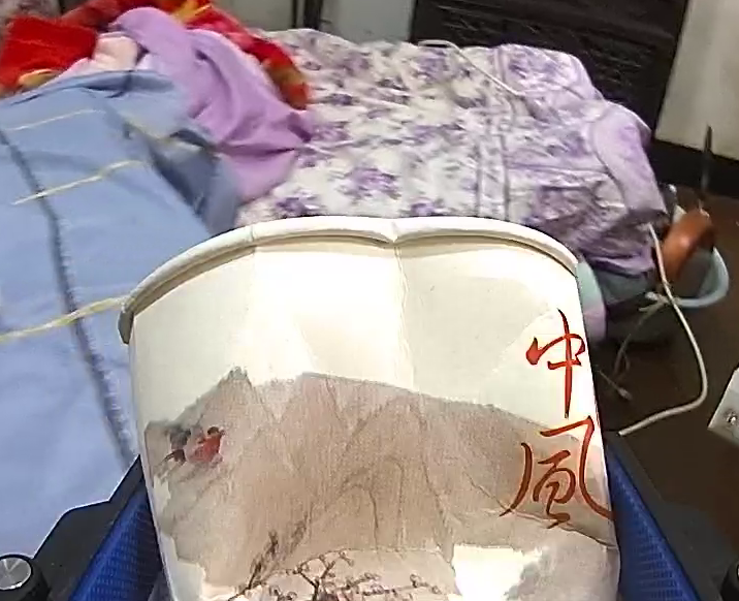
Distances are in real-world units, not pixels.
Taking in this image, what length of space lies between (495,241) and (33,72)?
1084 mm

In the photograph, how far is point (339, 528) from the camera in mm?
88

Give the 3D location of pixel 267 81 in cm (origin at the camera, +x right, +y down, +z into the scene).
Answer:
(-15.8, -33.6, 92.8)

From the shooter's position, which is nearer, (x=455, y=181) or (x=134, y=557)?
(x=134, y=557)

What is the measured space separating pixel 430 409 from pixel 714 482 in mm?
984

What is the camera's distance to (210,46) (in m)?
0.81

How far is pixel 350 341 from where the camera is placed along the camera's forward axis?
9.6 centimetres

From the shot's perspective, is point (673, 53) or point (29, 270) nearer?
point (29, 270)

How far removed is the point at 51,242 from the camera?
37.8 cm

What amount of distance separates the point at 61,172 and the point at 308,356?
43.1 centimetres

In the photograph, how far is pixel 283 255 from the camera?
0.10 meters

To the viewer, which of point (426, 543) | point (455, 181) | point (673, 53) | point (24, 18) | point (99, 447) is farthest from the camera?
point (673, 53)

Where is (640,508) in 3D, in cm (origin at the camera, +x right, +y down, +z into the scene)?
(4.3, 3.3, 9.1)

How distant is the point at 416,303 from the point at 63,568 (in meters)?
0.07

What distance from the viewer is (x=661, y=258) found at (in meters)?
0.99

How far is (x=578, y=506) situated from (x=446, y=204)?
0.61 m

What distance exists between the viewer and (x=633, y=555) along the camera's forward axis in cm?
9.1

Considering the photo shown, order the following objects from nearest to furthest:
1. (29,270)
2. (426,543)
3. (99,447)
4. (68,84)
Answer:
(426,543), (99,447), (29,270), (68,84)

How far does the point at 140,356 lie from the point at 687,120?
1775mm

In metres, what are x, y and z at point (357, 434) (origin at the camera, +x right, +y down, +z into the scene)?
(-0.002, 0.020, 0.092)

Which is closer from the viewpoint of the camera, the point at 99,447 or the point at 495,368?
the point at 495,368

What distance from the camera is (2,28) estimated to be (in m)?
1.11

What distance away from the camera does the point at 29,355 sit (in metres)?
0.30
